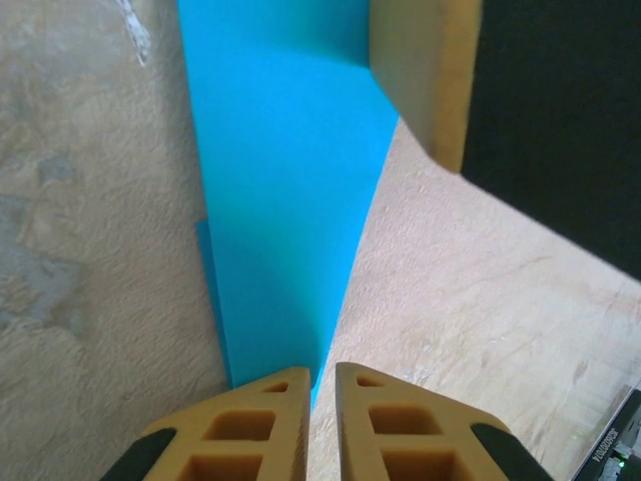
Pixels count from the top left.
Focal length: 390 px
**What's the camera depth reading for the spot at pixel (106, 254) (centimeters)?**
6.5

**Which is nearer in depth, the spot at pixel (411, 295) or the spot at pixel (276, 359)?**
spot at pixel (276, 359)

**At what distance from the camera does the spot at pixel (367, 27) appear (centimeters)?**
8.0

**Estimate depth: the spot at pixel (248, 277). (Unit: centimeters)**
8.0

